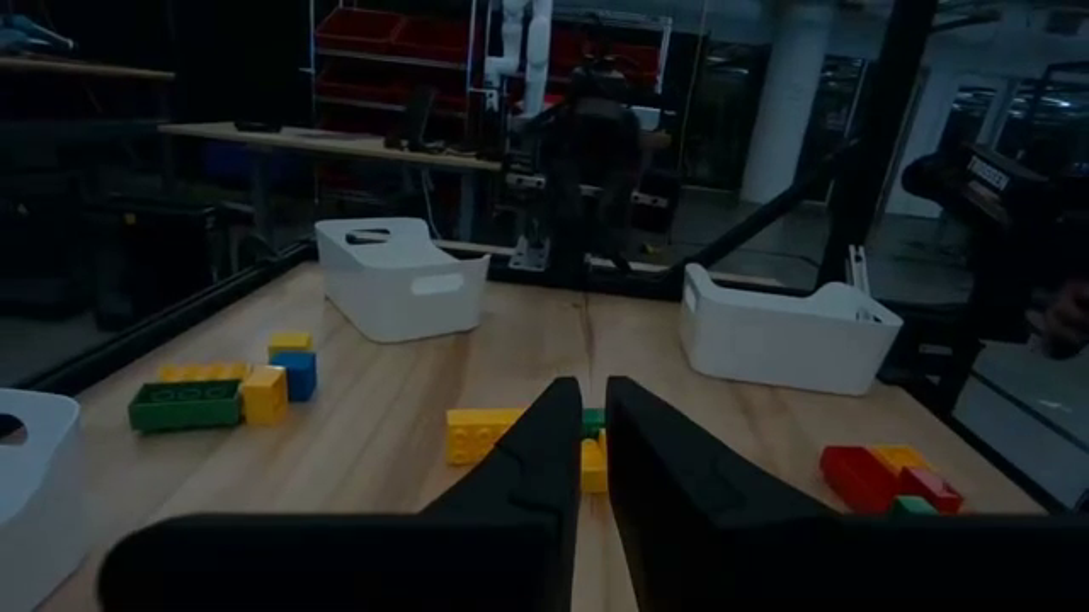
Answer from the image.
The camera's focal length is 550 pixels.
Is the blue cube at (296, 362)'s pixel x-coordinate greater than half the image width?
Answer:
No
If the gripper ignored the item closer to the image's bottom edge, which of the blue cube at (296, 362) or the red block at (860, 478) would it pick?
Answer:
The blue cube
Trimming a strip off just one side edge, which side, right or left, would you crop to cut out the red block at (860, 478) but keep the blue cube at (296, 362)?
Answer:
Right
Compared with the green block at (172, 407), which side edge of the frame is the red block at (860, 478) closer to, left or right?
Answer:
Right
